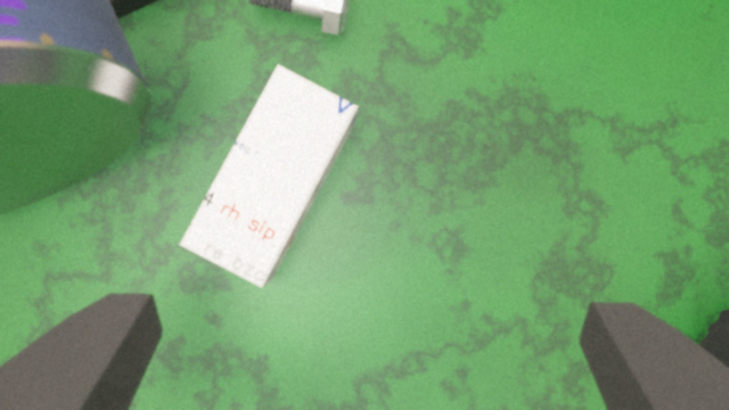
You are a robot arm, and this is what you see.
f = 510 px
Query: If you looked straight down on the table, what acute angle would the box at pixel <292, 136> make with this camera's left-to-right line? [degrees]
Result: 62
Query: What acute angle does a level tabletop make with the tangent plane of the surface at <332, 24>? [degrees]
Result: 60
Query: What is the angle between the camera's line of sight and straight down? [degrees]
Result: 4
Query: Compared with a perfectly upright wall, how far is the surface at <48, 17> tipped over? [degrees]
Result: 29
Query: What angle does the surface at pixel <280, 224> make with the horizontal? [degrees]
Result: 0
